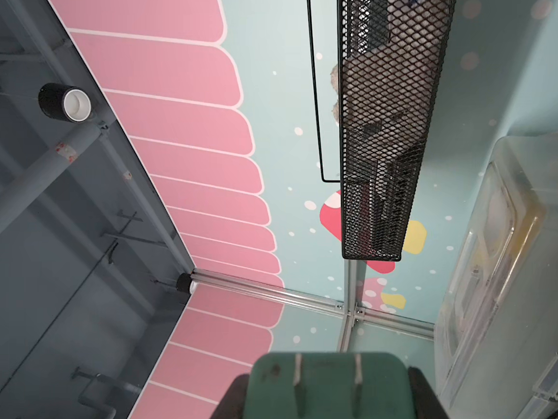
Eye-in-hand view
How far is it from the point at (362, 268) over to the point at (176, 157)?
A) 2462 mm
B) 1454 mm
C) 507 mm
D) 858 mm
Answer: C
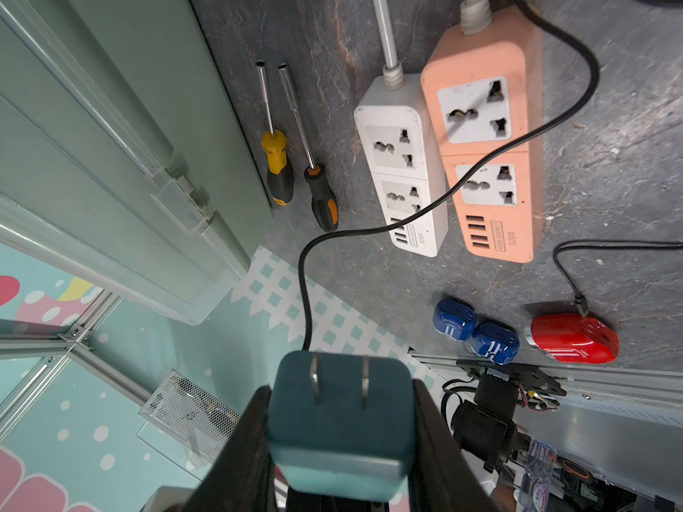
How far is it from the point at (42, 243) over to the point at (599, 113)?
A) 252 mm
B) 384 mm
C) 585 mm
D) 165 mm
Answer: B
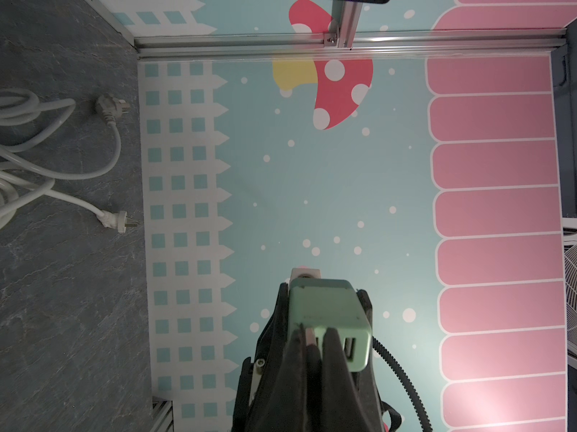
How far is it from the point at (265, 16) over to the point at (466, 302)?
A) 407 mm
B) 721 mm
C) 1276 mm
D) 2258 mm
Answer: B
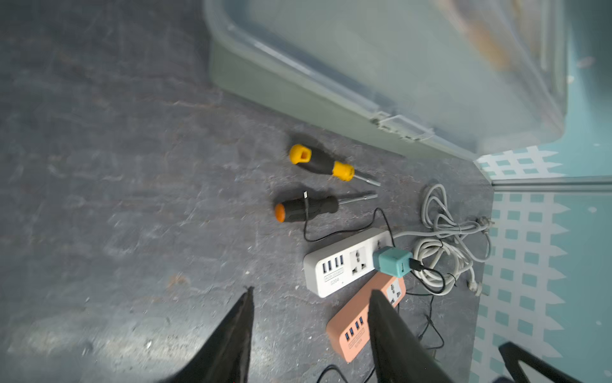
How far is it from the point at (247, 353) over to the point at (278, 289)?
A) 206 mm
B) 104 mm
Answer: A
